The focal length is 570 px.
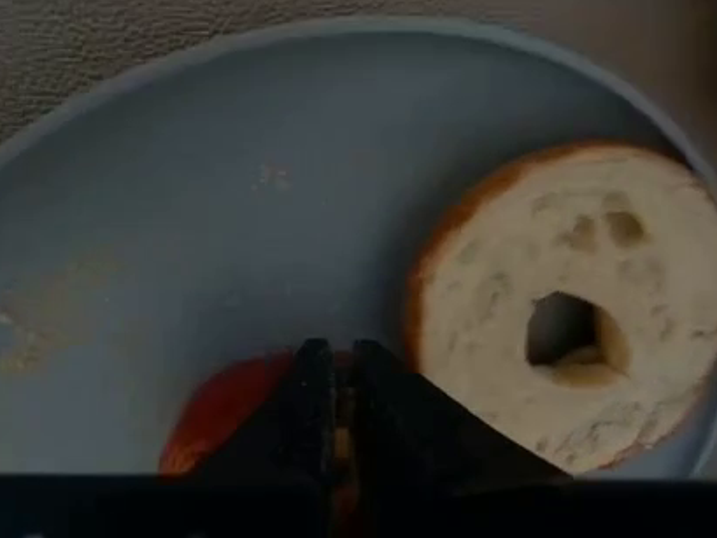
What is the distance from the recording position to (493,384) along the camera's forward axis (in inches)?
6.16

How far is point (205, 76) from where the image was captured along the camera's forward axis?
108 mm

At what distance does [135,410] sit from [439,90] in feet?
0.353

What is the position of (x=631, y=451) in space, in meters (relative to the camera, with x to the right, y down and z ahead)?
(0.085, 0.057, 0.185)

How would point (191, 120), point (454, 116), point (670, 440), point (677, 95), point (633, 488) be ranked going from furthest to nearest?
point (670, 440) > point (677, 95) > point (454, 116) > point (191, 120) > point (633, 488)

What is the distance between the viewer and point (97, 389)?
0.133 metres

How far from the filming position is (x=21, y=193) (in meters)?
0.106

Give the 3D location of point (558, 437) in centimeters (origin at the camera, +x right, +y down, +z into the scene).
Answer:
(5.8, 5.0, 17.3)

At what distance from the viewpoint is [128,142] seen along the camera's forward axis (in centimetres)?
11.0

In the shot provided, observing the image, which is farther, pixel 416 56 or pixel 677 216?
pixel 677 216

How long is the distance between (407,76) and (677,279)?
8.9 centimetres

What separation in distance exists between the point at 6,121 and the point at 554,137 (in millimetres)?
121

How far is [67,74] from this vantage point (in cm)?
10.7

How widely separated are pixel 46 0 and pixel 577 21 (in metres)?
0.118

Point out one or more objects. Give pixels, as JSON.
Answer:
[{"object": "apple", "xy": [232, 426]}]

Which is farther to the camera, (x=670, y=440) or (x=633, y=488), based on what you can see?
(x=670, y=440)

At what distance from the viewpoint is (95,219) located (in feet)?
0.379

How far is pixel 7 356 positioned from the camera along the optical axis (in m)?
0.121
